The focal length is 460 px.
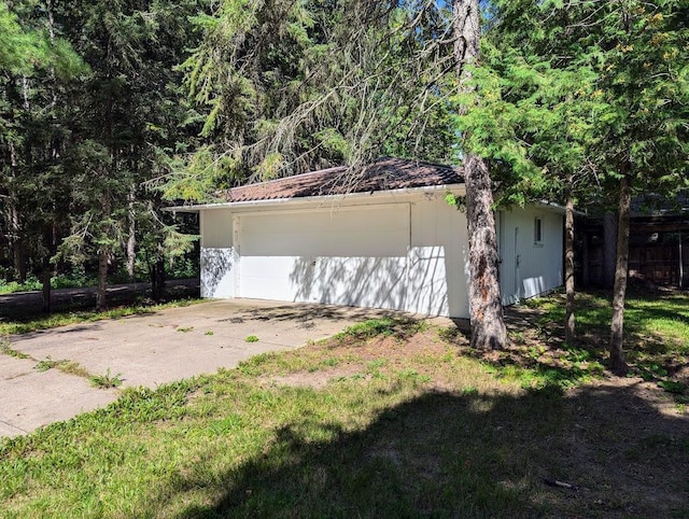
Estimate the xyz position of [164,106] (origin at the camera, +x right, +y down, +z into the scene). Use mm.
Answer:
(-4591, -3906, 11828)

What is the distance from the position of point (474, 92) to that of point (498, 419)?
332cm

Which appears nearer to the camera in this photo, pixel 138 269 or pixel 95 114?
pixel 95 114

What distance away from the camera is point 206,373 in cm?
550

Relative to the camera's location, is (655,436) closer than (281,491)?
No

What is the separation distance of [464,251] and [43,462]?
7312 mm

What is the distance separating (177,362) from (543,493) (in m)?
4.62

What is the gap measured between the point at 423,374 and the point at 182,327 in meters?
4.84

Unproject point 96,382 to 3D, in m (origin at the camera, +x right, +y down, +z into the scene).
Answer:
(-2.72, 1.35, 5.09)

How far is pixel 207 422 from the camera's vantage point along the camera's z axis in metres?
3.95

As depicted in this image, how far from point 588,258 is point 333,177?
9.29 meters

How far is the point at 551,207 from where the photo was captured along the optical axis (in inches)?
456

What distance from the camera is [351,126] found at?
26.8 feet

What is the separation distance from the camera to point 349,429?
12.5 ft

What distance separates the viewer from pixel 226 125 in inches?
400

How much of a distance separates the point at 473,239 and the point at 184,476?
4.69 metres

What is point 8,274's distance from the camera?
35.2ft

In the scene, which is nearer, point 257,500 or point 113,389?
point 257,500

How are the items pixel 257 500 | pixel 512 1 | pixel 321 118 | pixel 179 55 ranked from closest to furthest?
pixel 257 500 < pixel 512 1 < pixel 321 118 < pixel 179 55

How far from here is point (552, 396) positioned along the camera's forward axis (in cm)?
453

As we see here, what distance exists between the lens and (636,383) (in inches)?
195

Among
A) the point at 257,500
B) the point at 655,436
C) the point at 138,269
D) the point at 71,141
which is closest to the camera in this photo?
the point at 257,500

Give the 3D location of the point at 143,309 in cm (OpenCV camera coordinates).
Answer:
(-464, 116, 1074)
